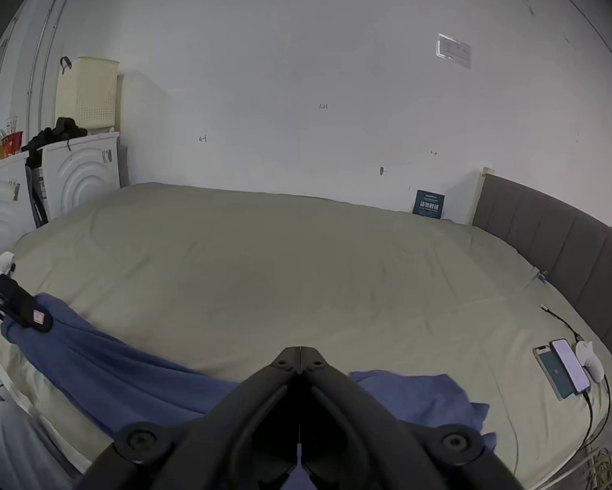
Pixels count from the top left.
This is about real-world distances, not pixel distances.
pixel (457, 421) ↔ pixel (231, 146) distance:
131.8 centimetres
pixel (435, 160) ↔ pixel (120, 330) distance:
137.2 centimetres
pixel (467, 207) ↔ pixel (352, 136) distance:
78.1 centimetres
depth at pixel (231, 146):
110.2 centimetres
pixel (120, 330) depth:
26.1 centimetres
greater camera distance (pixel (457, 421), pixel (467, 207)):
Pixel (467, 207)
